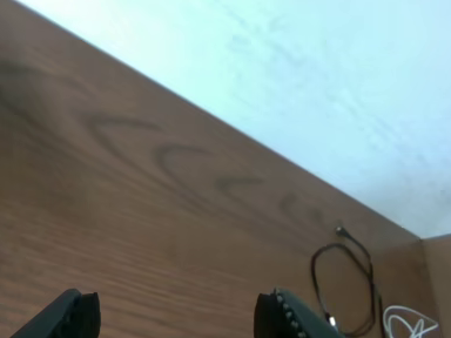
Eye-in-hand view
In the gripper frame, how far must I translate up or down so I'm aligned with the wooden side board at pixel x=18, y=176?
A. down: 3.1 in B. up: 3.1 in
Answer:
A. down: 3.1 in
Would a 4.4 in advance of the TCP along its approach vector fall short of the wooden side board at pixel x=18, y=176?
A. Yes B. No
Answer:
A. Yes
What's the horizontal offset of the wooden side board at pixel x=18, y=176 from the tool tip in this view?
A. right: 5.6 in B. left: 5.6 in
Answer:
B. left: 5.6 in
